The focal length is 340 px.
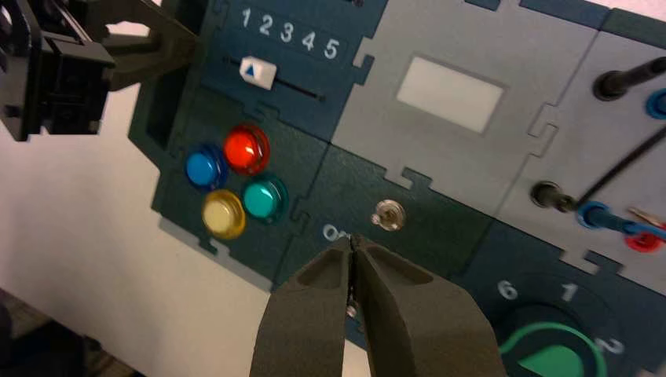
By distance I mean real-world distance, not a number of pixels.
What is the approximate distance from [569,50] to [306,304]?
174mm

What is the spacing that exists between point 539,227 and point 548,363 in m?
0.066

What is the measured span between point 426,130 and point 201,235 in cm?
16.9

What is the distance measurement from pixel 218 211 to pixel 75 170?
275 millimetres

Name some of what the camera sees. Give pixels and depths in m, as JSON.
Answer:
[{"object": "top switch", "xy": [388, 214], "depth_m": 0.196}]

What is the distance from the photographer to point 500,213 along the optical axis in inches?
7.00

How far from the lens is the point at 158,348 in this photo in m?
0.382

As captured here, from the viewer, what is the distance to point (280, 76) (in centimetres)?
20.6

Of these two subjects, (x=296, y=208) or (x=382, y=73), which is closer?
(x=382, y=73)

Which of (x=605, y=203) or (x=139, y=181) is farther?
(x=139, y=181)

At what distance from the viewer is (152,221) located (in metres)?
0.356

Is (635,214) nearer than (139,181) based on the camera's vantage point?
Yes

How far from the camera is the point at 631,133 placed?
156mm

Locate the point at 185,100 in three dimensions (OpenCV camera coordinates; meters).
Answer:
(-0.100, -0.059, 0.228)

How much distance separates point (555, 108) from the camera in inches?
6.48

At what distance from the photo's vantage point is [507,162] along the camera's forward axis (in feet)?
0.571

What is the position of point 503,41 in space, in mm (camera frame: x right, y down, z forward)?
(87, -74, 168)

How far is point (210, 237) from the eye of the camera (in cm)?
23.6
